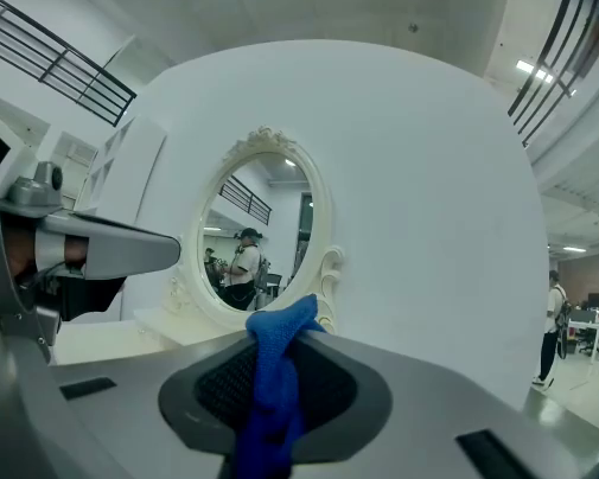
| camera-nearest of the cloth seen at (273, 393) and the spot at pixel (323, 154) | cloth seen at (273, 393) |
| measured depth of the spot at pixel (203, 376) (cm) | 4.8 |
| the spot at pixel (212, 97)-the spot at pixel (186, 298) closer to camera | spot at pixel (186, 298) |
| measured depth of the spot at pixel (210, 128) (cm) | 80.3 |
